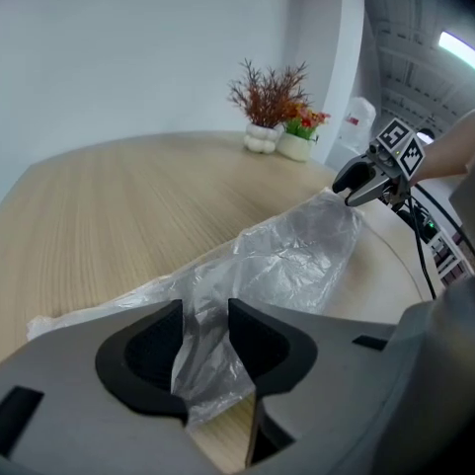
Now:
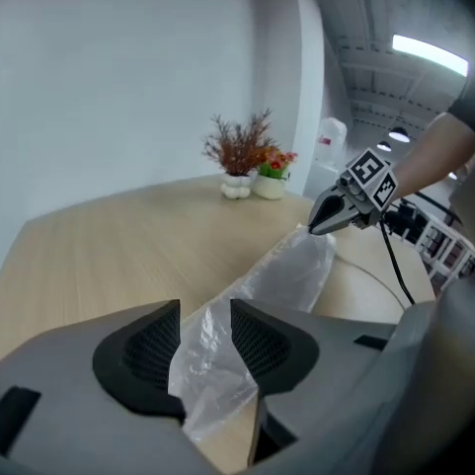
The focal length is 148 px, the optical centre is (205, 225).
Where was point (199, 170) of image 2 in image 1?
[220, 125]
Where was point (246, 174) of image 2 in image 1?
[273, 127]
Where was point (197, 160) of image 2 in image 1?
[218, 111]
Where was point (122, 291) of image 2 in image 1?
[130, 223]
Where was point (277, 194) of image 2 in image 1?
[302, 156]
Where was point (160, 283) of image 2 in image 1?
[176, 217]
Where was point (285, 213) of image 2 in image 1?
[311, 175]
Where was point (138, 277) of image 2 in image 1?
[150, 210]
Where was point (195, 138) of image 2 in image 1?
[219, 87]
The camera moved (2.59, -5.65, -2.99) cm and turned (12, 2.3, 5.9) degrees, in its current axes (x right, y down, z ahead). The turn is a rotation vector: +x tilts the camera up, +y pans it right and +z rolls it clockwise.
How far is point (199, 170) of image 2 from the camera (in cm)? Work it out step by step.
Match in image 1: (220, 125)
Lens distortion: too large to triangulate
Depth ≈ 78.2 cm
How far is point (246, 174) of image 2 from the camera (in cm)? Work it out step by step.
Match in image 1: (273, 127)
Lens distortion: too large to triangulate
Depth ≈ 48.7 cm
